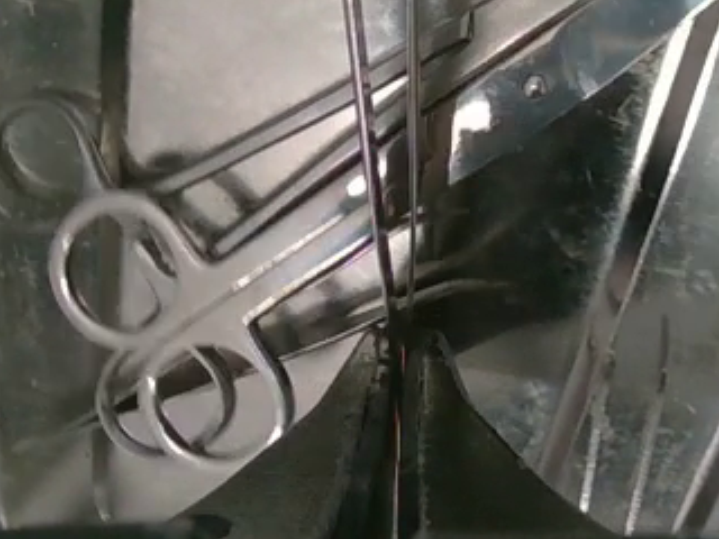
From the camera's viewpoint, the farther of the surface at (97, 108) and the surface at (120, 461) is the surface at (120, 461).
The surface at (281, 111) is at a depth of 15 cm.
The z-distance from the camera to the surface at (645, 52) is 12 cm.
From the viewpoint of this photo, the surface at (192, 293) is 17 cm away.
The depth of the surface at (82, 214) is 17 cm.
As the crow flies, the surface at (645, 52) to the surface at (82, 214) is 11 cm.
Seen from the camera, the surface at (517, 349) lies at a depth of 16 cm.
